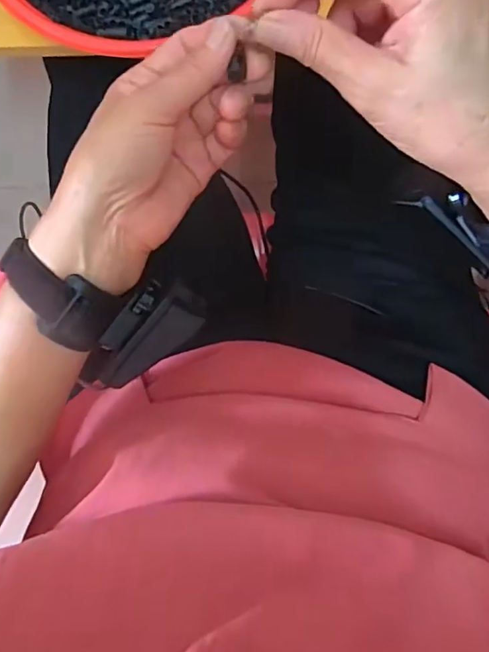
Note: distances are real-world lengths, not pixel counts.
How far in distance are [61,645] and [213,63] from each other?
24.6 cm

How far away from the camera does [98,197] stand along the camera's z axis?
0.231 m

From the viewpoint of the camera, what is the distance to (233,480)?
0.269m

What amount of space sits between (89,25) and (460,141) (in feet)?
0.821

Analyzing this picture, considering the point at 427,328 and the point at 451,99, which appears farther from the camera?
the point at 427,328

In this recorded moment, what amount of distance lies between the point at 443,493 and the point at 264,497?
0.099 meters

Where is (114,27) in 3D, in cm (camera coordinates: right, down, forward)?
(-8.6, -19.8, 32.2)

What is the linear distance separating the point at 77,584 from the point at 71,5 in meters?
0.330

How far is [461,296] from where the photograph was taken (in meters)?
0.389

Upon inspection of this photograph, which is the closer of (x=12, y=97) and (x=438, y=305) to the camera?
(x=438, y=305)

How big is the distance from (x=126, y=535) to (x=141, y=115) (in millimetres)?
185

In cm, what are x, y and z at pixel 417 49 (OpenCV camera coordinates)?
(6.7, -10.7, 19.7)

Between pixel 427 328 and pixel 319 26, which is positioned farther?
pixel 427 328

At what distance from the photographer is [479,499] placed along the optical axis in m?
0.310

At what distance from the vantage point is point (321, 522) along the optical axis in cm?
25.5

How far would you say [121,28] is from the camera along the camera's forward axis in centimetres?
32.1

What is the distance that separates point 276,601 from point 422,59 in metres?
0.215

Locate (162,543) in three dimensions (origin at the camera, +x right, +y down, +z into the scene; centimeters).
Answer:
(-3.7, 9.1, 24.6)

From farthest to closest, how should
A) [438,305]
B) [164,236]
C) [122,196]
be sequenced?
[438,305] > [164,236] > [122,196]

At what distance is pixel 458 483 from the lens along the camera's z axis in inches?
12.20

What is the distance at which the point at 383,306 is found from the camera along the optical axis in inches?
16.12

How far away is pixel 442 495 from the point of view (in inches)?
11.73

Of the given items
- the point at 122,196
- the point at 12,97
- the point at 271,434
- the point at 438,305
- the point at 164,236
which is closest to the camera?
the point at 122,196
